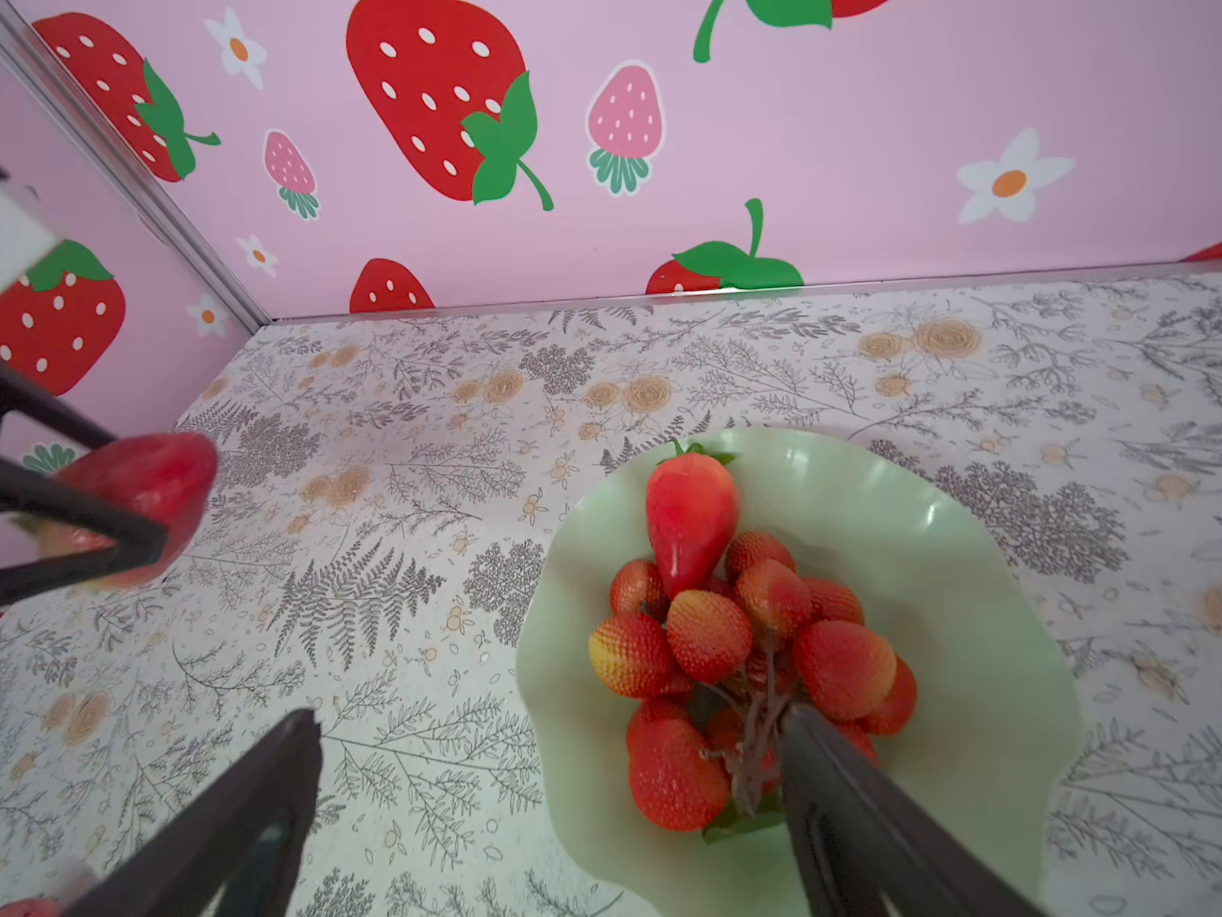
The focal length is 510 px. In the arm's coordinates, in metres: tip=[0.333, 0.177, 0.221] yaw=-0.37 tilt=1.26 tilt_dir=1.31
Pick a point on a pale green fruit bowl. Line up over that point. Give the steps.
Pale green fruit bowl: at (873, 529)
Going straight down, the gripper lands at: (666, 859)
Gap right in the picture ≈ 0.129 m
Gap up in the picture ≈ 0.133 m
Picture right, in the arm's axes = (cos(yaw), sin(yaw)) = (cos(-0.37), sin(-0.37)) = (0.932, -0.362)
Picture up, in the arm's axes = (-sin(yaw), cos(yaw)) = (0.362, 0.932)
Move = gap right × picture right + gap up × picture up = 0.129 × (0.932, -0.362) + 0.133 × (0.362, 0.932) = (0.168, 0.077) m
New position = tip + move = (0.333, 0.177) + (0.168, 0.077) = (0.501, 0.254) m
Length of the move = √(0.168² + 0.077²) = 0.185 m
Lined up before moving (within 0.02 m)? 0.185 ≥ 0.02, so no
